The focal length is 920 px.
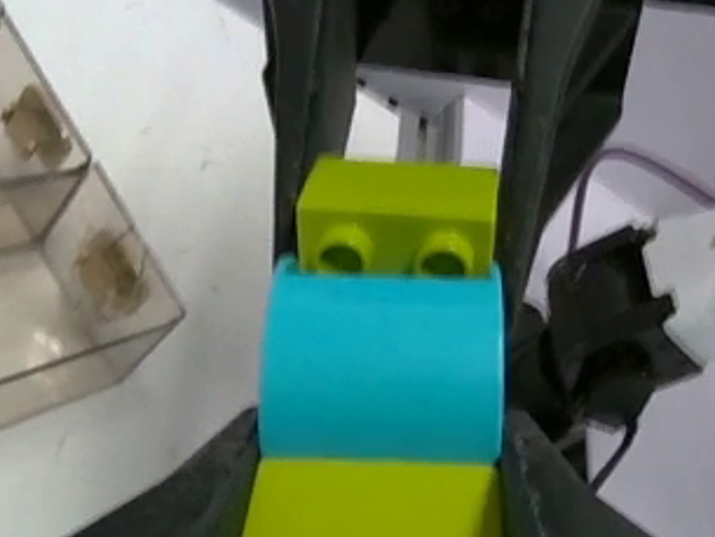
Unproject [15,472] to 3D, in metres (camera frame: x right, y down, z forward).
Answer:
(-0.141, 0.085, 0.384)

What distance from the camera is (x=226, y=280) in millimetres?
507

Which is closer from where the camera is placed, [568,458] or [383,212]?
[383,212]

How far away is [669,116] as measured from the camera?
29.49 inches

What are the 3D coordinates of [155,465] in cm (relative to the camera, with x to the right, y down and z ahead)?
(-9.2, 9.0, 42.3)

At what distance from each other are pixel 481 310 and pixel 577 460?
459 mm

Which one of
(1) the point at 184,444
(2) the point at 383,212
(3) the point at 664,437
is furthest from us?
(3) the point at 664,437

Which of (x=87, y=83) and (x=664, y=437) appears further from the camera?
(x=664, y=437)

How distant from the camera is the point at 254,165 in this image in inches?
22.36

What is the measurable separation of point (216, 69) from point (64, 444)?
28.2 centimetres

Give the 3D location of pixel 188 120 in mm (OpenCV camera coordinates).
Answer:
(-98, -86, 555)

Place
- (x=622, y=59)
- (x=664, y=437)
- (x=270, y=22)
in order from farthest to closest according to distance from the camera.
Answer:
(x=664, y=437)
(x=622, y=59)
(x=270, y=22)

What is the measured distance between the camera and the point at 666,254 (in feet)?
1.519

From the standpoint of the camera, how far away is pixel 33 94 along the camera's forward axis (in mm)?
422

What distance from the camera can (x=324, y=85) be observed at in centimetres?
16.9

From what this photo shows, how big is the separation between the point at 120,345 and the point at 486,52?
0.751 ft

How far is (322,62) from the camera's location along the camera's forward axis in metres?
0.166

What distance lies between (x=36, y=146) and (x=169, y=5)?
208 mm

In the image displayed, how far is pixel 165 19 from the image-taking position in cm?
59.3

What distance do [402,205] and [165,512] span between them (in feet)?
0.208

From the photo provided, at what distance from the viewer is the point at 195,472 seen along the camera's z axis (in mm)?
112

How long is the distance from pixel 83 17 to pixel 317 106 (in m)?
0.432

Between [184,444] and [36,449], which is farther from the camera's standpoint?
[184,444]
